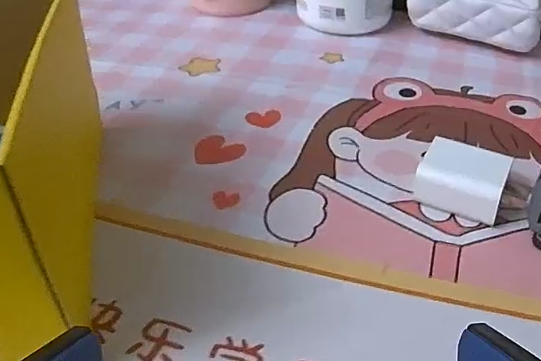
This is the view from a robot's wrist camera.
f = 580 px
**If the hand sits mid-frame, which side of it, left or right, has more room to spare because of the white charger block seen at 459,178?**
left

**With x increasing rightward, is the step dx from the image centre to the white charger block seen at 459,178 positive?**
yes

